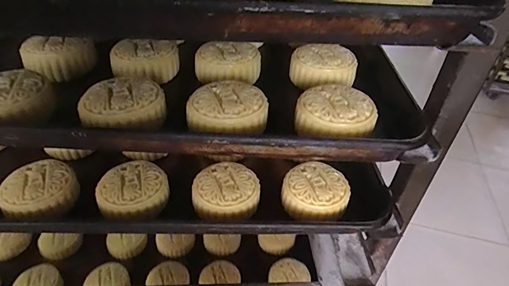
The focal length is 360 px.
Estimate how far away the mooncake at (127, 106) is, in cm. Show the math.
Edge pixels: (78, 102), (166, 105)
Real span ≈ 7.2 cm
Span in pixels = √((166 - 78)² + (105 - 102)²) = 88 px
Distance from the camera = focal length · real span / span in pixels = 360 · 7.2 / 88 = 29.5 cm
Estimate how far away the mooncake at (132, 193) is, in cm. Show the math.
Edge pixels: (95, 190), (169, 190)
Real span ≈ 7.3 cm
Span in pixels = 169 - 95 = 74 px
Distance from the camera = focal length · real span / span in pixels = 360 · 7.3 / 74 = 35.5 cm
